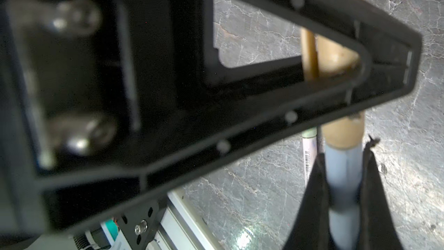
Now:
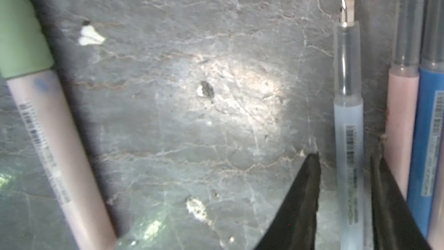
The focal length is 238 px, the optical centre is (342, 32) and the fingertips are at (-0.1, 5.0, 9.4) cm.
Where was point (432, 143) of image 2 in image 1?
out of view
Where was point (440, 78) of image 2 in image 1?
out of view
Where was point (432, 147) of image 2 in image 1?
out of view
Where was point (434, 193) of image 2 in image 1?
out of view
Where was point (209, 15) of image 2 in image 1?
[392, 128]
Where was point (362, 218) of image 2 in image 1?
out of view
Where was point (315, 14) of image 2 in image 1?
out of view
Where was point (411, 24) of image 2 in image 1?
out of view
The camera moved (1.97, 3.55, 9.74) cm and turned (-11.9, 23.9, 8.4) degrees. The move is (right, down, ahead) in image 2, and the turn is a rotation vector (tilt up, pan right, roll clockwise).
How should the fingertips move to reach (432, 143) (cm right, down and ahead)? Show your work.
Match in image 1: out of view, so can't triangulate
Depth ≈ 9.4 cm
Right of the camera ≈ 3.5 cm
Down from the camera ≈ 4.1 cm
Offset = (right, down, depth) − fingertips = (3.5, 4.1, 9.4) − (-0.1, 5.0, 9.4) = (3.6, -0.9, 0.0) cm
Is that point where the fingertips would close? maybe
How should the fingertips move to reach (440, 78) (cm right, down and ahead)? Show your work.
Match in image 1: out of view, so can't triangulate
Depth ≈ 9.1 cm
Right of the camera ≈ 3.7 cm
Down from the camera ≈ 1.6 cm
Offset = (right, down, depth) − fingertips = (3.7, 1.6, 9.1) − (-0.1, 5.0, 9.4) = (3.8, -3.4, -0.3) cm
Is that point where the fingertips would close? no
